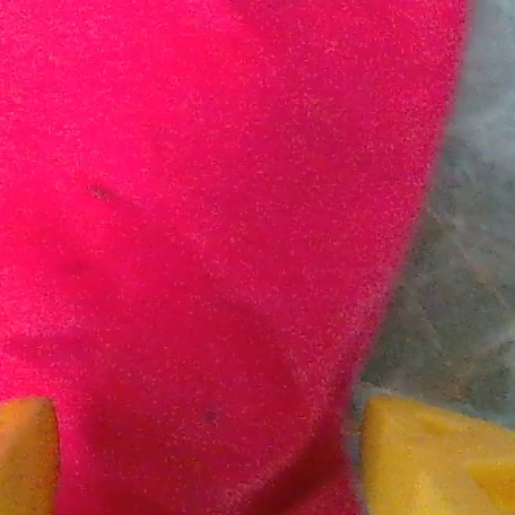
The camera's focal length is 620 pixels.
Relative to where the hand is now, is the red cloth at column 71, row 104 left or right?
left
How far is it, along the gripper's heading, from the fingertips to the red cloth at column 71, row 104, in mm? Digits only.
27
